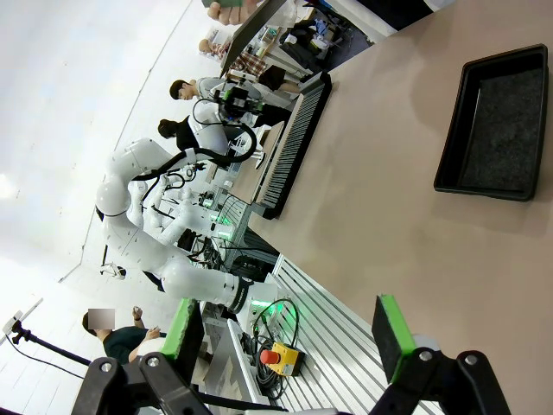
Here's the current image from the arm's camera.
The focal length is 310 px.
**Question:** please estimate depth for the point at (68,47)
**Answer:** 3.79 m

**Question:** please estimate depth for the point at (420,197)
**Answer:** 0.40 m

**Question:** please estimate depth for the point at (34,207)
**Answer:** 4.17 m

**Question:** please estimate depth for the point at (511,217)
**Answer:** 0.25 m

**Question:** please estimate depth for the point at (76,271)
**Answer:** 4.36 m

